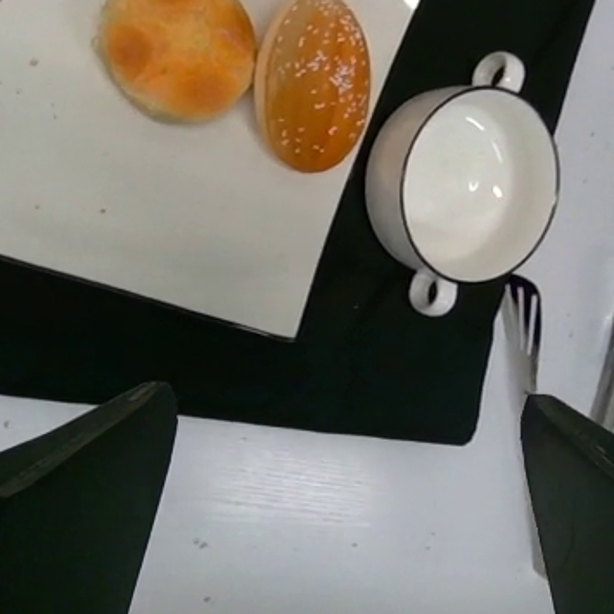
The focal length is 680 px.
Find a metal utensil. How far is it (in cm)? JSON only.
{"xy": [519, 298], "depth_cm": 47.2}
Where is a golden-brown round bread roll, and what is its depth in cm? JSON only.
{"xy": [177, 42], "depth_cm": 29.0}
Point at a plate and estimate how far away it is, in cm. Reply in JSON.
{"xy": [0, 147], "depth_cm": 29.9}
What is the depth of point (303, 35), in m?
0.31
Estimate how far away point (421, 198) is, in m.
0.40
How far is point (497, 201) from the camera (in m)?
0.41
